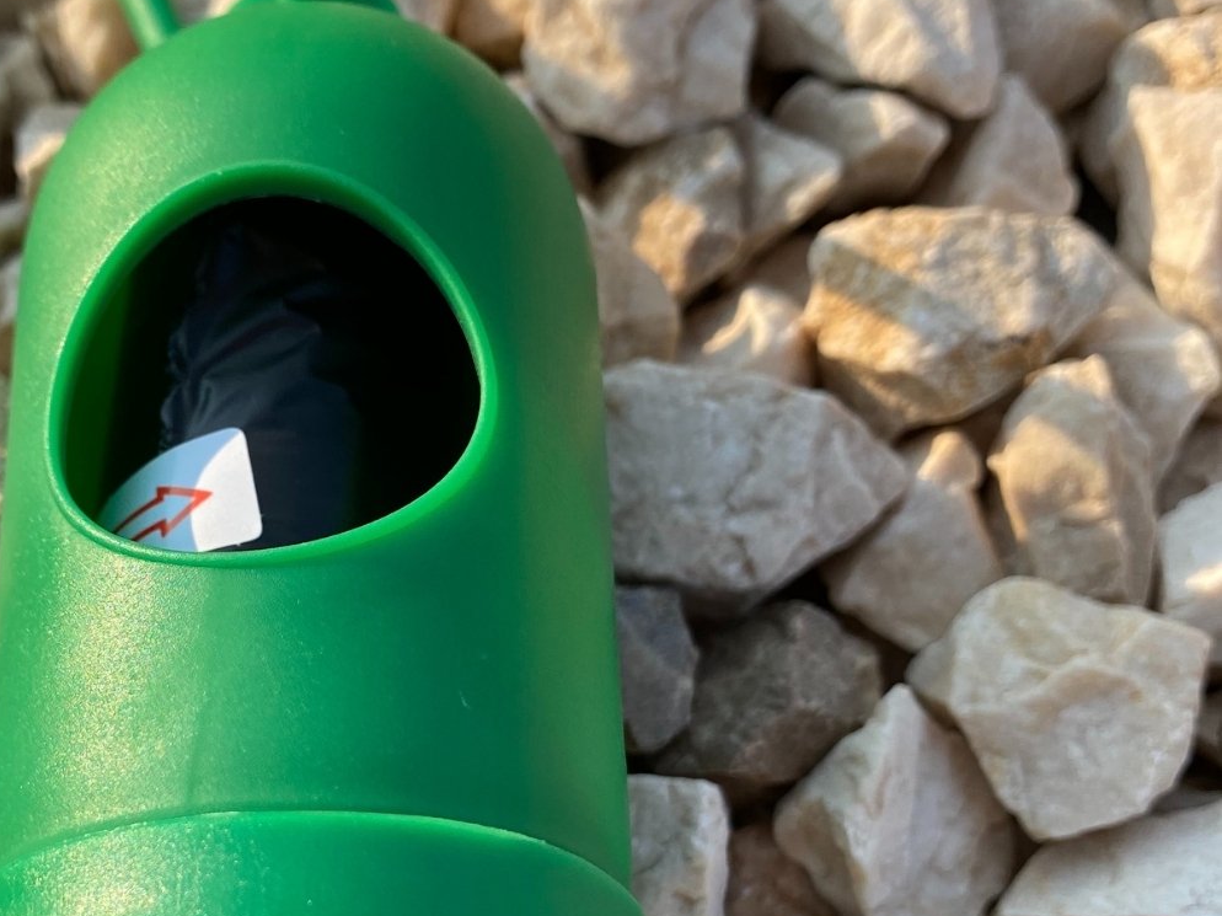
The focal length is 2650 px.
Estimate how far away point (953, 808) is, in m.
0.180
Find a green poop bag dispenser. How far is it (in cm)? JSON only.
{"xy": [300, 734], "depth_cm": 14.3}
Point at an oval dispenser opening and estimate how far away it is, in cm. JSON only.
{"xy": [263, 382], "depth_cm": 16.5}
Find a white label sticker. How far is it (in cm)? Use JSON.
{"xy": [189, 498], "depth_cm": 15.9}
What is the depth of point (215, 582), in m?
0.146
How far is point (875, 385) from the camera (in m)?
0.190
